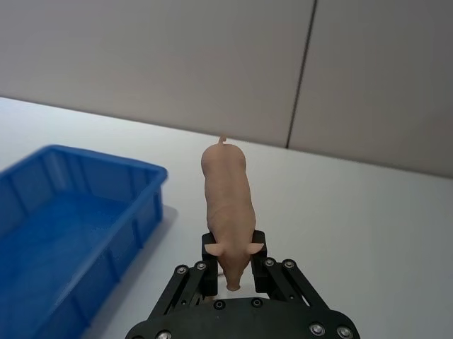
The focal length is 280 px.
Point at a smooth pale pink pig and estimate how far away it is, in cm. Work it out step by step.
Location: (228, 204)
Endpoints: (206, 218), (254, 209)
Size in pixels = √((254 - 206)² + (218 - 209)²) = 49 px
Physical size ≈ 2.9 cm
Depth = focal length · physical size / size in pixels = 280 · 2.9 / 49 = 16.6 cm
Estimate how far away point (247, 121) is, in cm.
54.0
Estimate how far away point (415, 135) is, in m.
0.46
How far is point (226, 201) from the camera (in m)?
0.17
